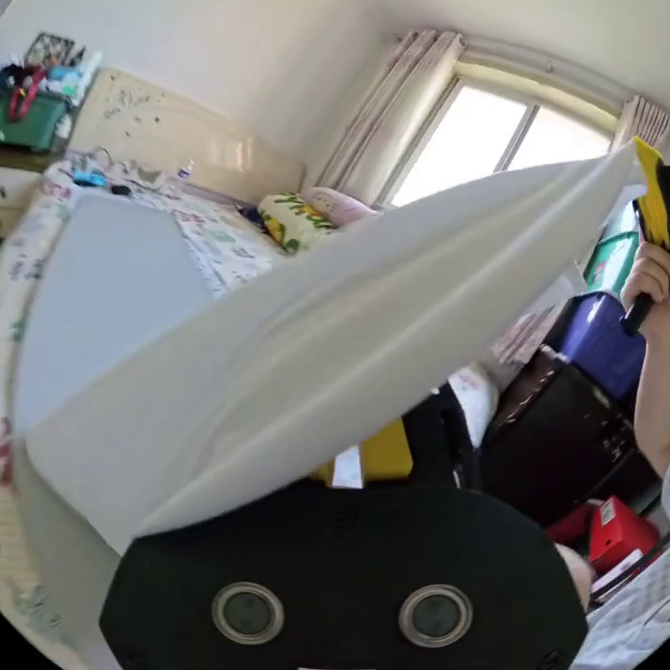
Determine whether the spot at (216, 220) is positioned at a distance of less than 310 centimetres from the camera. Yes.
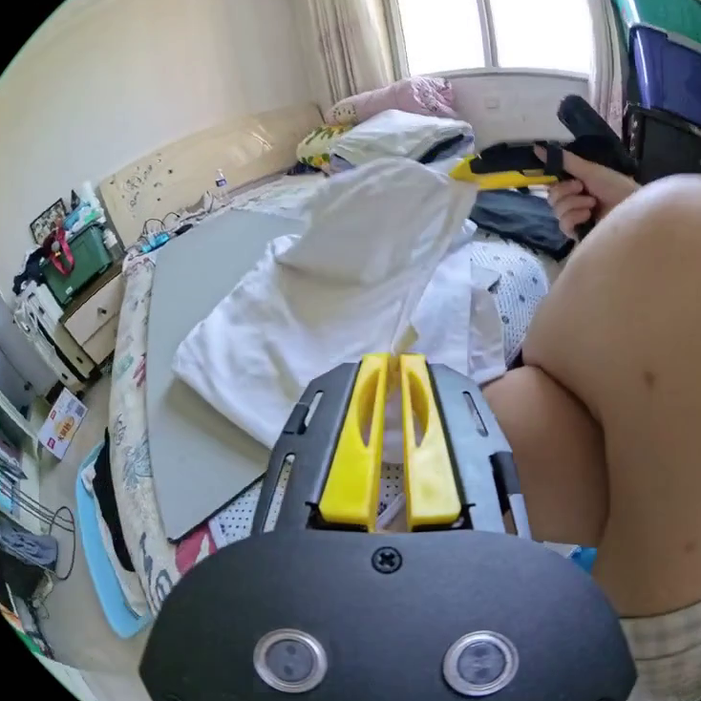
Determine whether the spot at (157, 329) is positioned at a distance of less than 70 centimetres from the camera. Yes.
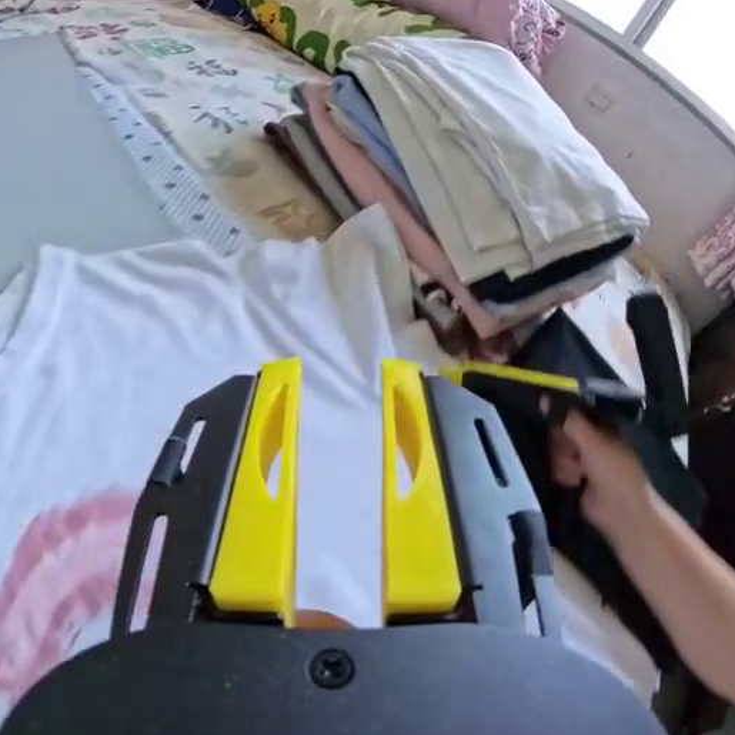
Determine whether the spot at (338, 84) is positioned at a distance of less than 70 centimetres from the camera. Yes.
